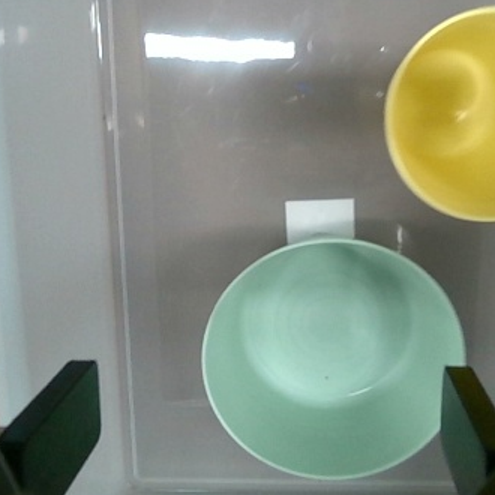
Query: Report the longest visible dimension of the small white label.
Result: I make the small white label about 0.035 m.
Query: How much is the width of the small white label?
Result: About 0.019 m across.
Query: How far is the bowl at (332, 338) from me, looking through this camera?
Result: Looks like 0.315 m.
